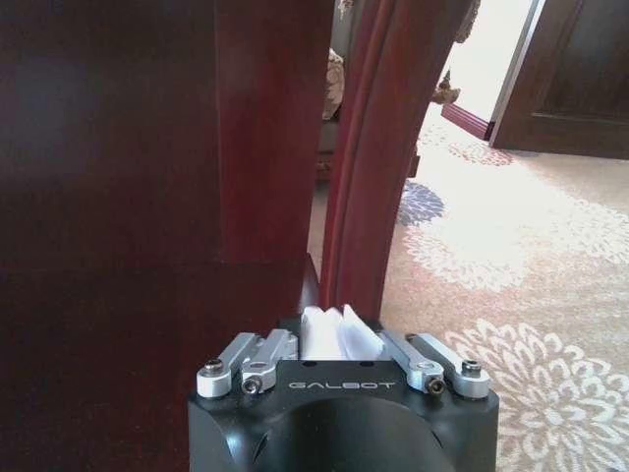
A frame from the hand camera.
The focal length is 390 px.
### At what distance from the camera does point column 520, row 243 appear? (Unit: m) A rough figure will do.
Looks like 1.11 metres.

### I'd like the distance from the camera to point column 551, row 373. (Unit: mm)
Point column 551, row 373 sits about 715 millimetres away.

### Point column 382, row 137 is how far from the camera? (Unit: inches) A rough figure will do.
That's 13 inches.

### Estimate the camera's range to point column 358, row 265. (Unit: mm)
Roughly 412 millimetres from the viewpoint.

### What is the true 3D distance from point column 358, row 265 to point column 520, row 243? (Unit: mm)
Roughly 898 millimetres in a straight line.

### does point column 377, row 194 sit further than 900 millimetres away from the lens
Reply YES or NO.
NO

